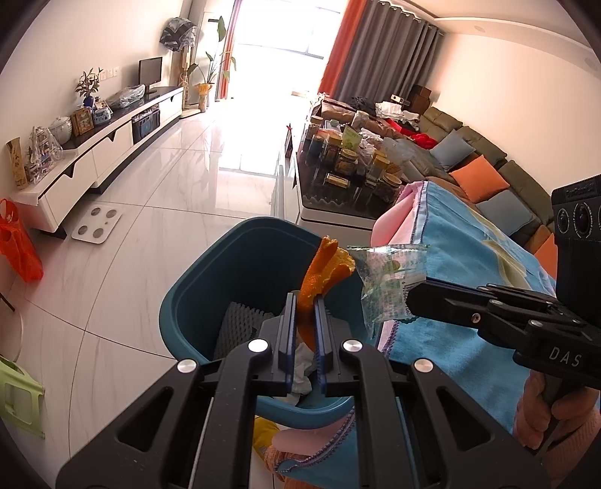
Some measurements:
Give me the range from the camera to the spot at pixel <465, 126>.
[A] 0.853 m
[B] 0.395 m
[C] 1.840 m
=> [C] 1.840 m
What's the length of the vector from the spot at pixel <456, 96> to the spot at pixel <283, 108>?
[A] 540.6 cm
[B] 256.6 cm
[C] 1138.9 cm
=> [B] 256.6 cm
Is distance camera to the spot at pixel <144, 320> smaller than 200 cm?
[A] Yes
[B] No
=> [A] Yes
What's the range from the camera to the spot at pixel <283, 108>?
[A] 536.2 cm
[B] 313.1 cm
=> [B] 313.1 cm
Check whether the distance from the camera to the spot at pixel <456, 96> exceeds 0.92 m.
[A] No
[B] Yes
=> [B] Yes
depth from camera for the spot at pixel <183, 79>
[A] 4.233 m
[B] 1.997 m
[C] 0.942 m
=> [B] 1.997 m
